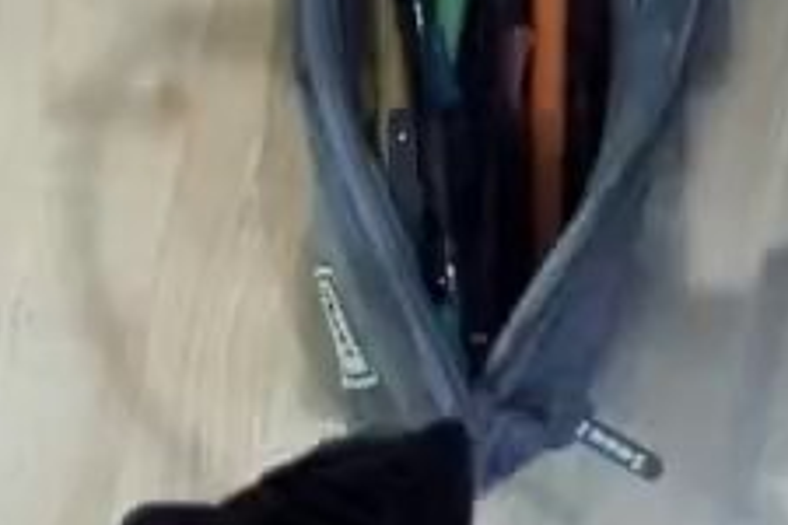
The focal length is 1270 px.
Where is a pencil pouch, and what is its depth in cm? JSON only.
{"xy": [513, 393], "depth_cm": 33.7}
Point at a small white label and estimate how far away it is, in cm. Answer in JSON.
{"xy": [358, 376], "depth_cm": 37.9}
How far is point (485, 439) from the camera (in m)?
0.336
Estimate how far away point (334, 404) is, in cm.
42.1
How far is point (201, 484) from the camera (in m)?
0.422
